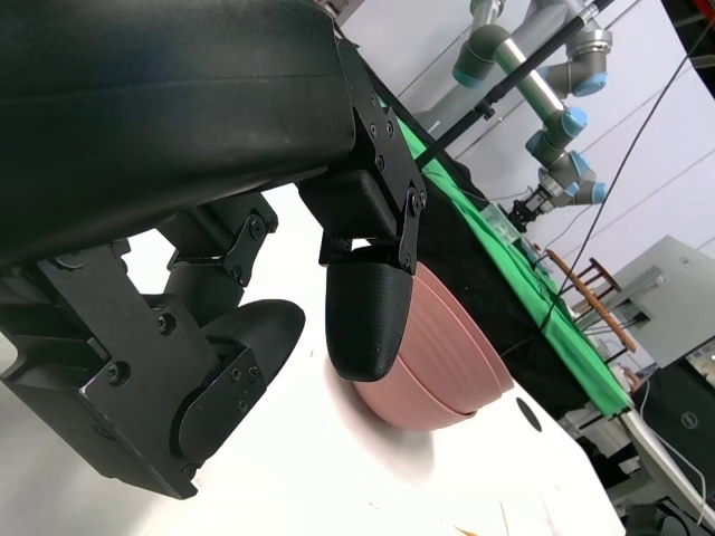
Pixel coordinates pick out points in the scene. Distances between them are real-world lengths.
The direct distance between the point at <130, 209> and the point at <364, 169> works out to 0.065 meters.
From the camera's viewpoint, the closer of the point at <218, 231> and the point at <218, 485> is the point at <218, 231>.
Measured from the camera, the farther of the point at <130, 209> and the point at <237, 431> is the point at <237, 431>.
